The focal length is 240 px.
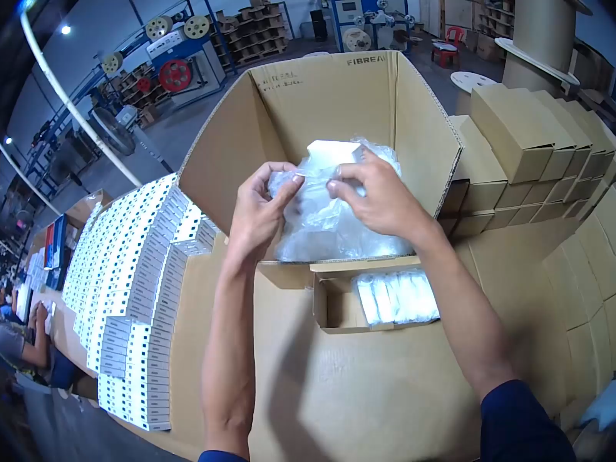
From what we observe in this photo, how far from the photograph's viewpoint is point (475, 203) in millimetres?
421

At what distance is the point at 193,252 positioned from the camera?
2.105 ft

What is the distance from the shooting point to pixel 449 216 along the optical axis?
1.481 ft

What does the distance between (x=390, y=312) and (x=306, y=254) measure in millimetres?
190

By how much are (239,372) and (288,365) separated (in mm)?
215

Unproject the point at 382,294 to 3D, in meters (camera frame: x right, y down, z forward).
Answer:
(0.131, 0.112, 0.396)

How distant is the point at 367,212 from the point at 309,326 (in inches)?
12.71

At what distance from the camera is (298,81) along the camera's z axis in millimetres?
398

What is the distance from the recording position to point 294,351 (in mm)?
457

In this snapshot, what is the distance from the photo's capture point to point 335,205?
1.026ft

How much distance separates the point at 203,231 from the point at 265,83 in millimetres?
410

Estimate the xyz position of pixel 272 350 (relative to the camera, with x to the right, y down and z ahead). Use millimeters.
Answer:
(-78, 258, 465)

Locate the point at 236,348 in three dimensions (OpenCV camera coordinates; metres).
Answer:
(-0.090, 0.147, 0.263)

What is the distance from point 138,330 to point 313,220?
548 millimetres

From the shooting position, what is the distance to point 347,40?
2.678m

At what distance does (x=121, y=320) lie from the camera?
1.387ft

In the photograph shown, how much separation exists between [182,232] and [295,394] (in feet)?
1.648

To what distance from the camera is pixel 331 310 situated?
0.493 metres
